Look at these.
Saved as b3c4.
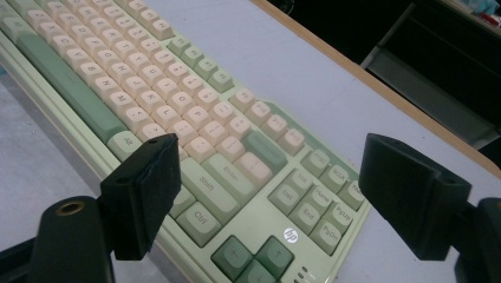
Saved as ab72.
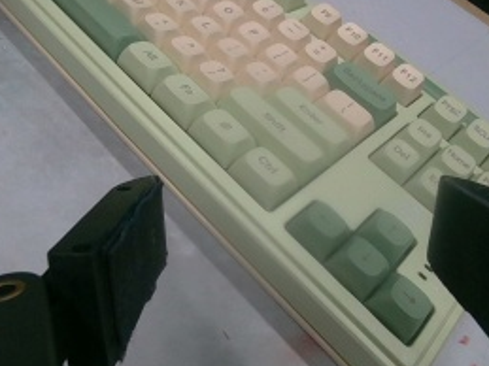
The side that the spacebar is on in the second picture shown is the left.
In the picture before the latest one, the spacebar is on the left.
